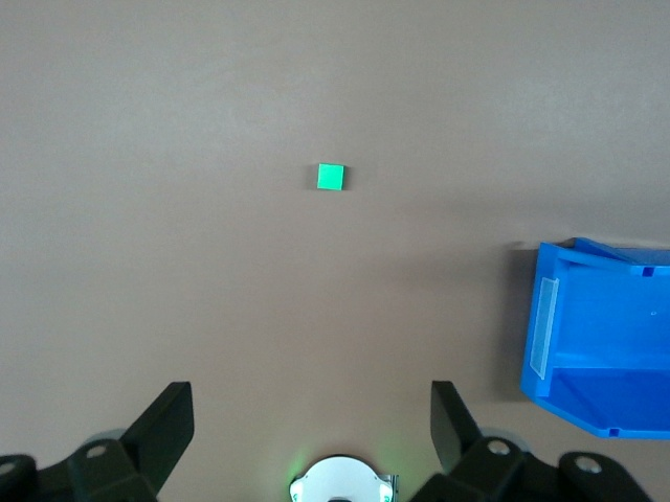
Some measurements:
Find the depth of the surface at (x=249, y=429). In centimeters, please. 72.8
how far away is the green cube at (x=330, y=176) from the camera in this shot
In centimeters, please. 59.1
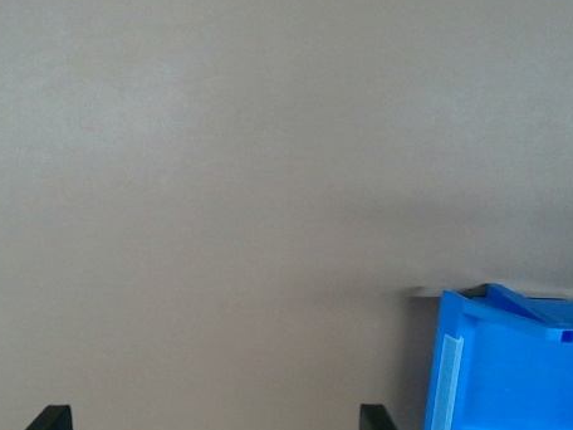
Find the depth of the bin at (x=533, y=413). In centimeters, please. 63.6
how far away is the surface at (x=535, y=314) from the camera in this shot
In centimeters, please. 51.9
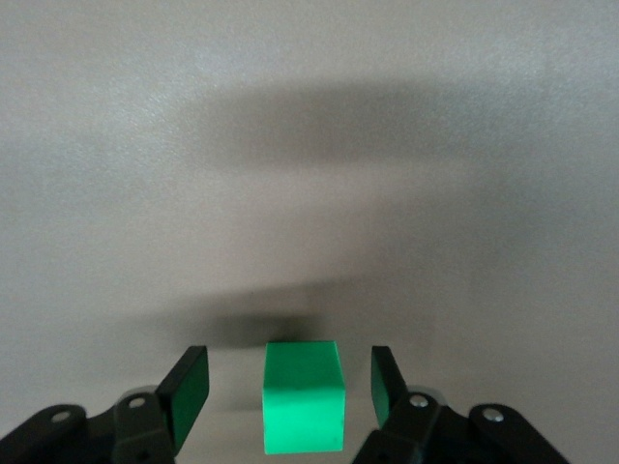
Find the depth of the green cube at (x=305, y=396). In centimeters, please. 14.8
how far away is the surface at (x=149, y=271) from the camera in this shot
In centimeters, please. 17.0
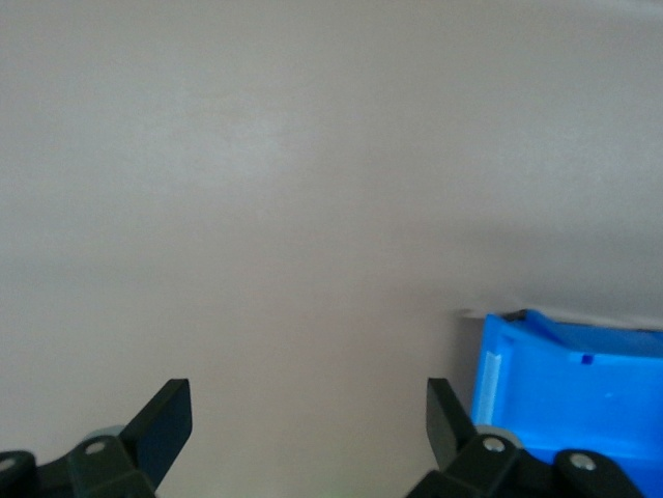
Find the depth of the surface at (x=22, y=437). In centimeters, please. 68.6
how far away is the surface at (x=473, y=429) from the camera in this shot
In centimeters, please. 11.6
